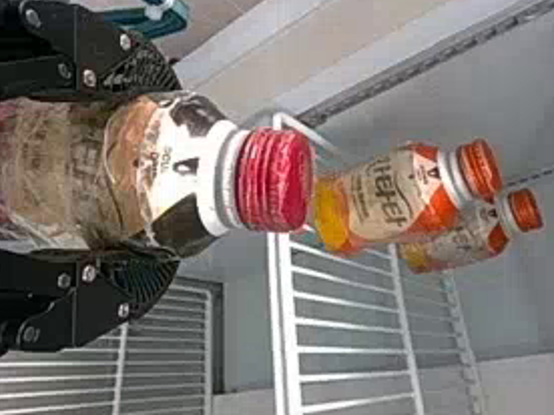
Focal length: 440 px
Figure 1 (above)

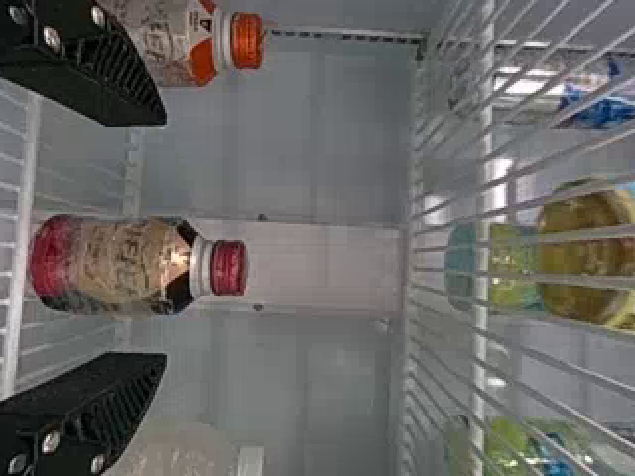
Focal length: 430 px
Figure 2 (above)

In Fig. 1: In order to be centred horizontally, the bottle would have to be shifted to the left.
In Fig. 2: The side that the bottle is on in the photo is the left.
